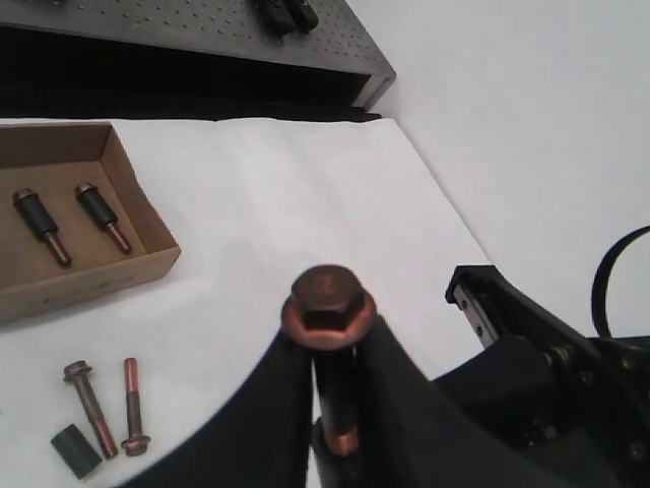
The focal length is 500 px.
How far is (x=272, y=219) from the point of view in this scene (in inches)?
22.07

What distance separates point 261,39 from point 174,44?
5.55 inches

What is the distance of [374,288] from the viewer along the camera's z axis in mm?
588

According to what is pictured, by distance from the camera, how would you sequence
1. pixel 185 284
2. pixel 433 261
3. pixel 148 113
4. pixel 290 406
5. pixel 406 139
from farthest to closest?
pixel 406 139 → pixel 433 261 → pixel 148 113 → pixel 185 284 → pixel 290 406

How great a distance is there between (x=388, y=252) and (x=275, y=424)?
572 millimetres

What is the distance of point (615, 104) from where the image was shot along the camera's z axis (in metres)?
0.605

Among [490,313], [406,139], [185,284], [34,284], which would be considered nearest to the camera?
[490,313]

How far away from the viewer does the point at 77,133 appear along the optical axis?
0.436 meters

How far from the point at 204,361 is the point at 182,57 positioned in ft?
1.115

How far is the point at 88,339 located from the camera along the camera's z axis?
38.5cm

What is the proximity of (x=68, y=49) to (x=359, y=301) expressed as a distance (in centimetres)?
49.9

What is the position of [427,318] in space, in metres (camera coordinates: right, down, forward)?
(0.123, 0.117, 0.610)

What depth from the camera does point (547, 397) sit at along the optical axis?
0.162m

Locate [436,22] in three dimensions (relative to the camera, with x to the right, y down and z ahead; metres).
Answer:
(0.168, -0.302, 0.766)

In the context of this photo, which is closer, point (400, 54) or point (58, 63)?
point (58, 63)

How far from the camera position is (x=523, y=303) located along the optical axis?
0.197 m

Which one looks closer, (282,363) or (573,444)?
(282,363)

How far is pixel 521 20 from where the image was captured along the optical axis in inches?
26.46

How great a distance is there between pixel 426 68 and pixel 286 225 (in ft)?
1.270

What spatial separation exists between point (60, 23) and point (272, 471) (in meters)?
0.519

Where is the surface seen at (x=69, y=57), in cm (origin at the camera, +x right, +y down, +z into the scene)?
(-24.9, -16.1, 49.4)

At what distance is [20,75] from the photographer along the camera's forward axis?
0.480m

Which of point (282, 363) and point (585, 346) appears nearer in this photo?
point (282, 363)
